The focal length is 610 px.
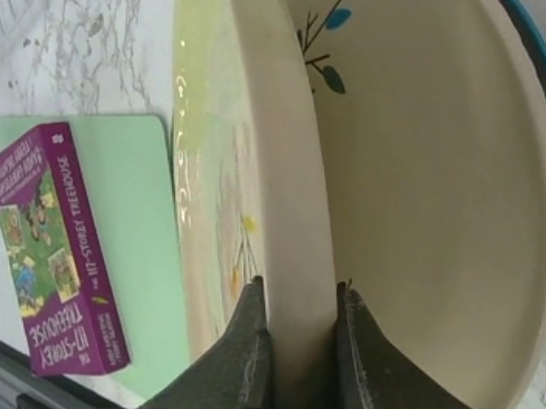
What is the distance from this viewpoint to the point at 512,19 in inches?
6.78

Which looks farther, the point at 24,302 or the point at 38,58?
the point at 24,302

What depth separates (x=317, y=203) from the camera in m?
0.11

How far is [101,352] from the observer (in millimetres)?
466

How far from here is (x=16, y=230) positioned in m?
0.54

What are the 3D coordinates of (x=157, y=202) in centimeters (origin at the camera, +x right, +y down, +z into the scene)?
(-7.4, -0.1, 40.2)

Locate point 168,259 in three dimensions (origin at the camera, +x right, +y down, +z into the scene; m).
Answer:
(-0.068, 0.036, 0.406)

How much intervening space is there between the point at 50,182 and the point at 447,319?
366 mm

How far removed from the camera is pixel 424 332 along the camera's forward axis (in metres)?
0.19

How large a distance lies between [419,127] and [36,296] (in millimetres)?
438

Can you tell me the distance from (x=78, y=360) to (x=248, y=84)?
1.408 ft

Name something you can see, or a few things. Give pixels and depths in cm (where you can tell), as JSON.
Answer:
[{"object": "pale yellow-green plate", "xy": [210, 123]}, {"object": "blue-and-cream plate", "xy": [445, 154], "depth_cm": 18.0}]

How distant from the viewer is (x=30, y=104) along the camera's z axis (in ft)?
1.76

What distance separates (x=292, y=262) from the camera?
0.362 feet

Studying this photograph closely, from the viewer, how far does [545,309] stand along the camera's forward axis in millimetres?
163

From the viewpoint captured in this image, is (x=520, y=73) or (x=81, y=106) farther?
(x=81, y=106)

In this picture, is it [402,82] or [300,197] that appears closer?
[300,197]

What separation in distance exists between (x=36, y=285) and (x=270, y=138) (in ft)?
1.53
